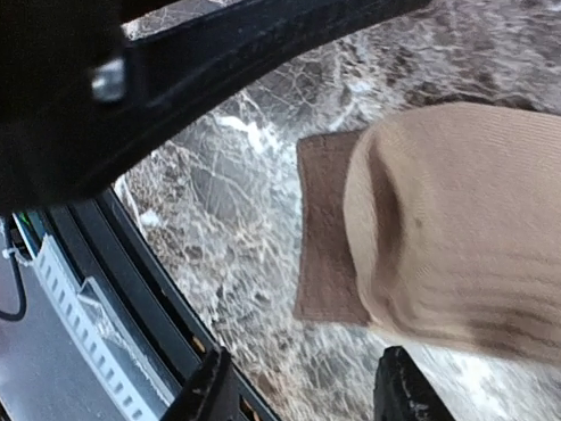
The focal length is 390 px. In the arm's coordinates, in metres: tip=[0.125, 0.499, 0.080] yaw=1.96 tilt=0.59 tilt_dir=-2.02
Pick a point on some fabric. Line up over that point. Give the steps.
Fabric: at (513, 233)
Where the gripper would land: (375, 295)
Error right in the picture ≈ 0.043 m
Error up in the picture ≈ 0.025 m
Picture right, in the arm's axes = (cos(yaw), sin(yaw)) = (cos(1.96), sin(1.96)) = (-0.379, 0.925)
Picture up, in the arm's axes = (-sin(yaw), cos(yaw)) = (-0.925, -0.379)
Move = error right × picture right + error up × picture up = 0.043 × (-0.379, 0.925) + 0.025 × (-0.925, -0.379) = (-0.039, 0.030) m
New position = tip + move = (0.125, 0.499) + (-0.039, 0.030) = (0.086, 0.529) m
Distance to move = √((-0.039)² + 0.030²) = 0.049 m
Lined up before moving (within 0.02 m)? 0.049 ≥ 0.02, so no
